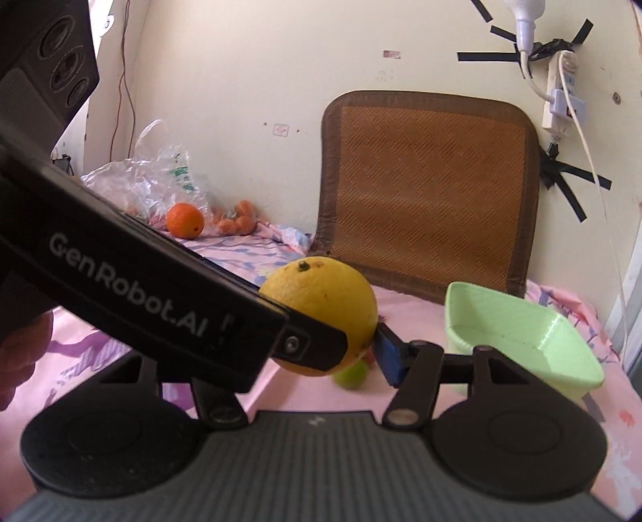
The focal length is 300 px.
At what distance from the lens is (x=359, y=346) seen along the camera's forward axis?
12.2 centimetres

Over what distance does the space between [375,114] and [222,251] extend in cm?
34.1

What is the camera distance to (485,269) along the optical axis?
0.44 m

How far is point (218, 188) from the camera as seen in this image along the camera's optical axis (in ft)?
2.11

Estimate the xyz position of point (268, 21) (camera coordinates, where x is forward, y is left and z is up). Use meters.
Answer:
(0.493, 0.097, 0.507)

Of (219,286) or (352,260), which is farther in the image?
(352,260)

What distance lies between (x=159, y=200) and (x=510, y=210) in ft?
2.06

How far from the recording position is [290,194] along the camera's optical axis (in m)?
0.58

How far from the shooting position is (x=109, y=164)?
1.619 ft

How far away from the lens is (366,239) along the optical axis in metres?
0.52

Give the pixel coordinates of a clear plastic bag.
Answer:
(143, 177)

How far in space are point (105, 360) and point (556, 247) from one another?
2.082ft

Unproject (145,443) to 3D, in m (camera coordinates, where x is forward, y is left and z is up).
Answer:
(0.043, 0.032, -0.036)

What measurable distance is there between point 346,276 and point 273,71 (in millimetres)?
559

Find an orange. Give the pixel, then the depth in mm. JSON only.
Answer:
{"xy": [185, 220], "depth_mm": 473}

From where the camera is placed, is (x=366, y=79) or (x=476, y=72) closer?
(x=476, y=72)

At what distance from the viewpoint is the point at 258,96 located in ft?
1.81

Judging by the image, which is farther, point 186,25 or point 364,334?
point 186,25

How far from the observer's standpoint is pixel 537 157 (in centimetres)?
36.4
